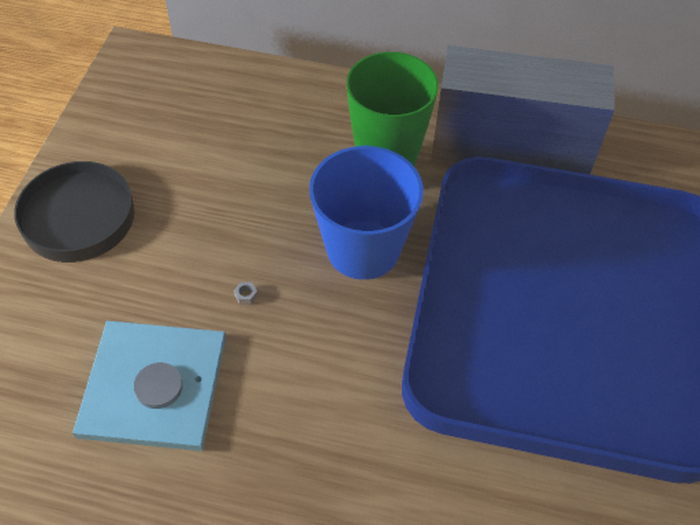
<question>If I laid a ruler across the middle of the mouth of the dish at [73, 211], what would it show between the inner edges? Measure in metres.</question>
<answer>about 0.093 m</answer>
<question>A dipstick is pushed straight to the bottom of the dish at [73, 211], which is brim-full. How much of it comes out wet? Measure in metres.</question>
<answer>about 0.013 m</answer>
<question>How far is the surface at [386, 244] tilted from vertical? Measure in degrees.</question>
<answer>about 9°</answer>
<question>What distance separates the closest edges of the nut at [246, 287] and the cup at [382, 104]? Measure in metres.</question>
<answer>about 0.138 m</answer>
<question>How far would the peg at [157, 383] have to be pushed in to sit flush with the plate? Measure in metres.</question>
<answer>about 0.006 m</answer>
